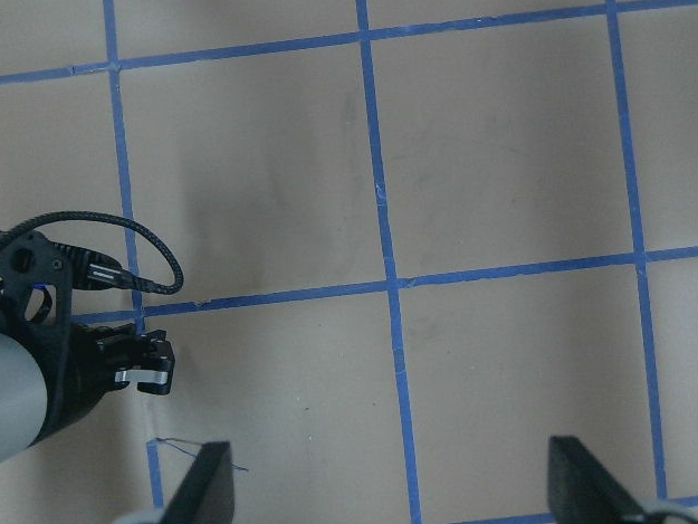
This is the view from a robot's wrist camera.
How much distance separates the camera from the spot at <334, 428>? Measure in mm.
500
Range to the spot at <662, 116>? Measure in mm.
493
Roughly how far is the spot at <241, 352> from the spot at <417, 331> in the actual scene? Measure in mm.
170
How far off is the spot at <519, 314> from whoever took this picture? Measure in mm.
496
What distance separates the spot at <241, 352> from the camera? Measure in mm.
500
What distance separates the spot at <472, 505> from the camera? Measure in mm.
499
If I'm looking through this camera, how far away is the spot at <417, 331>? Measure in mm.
498
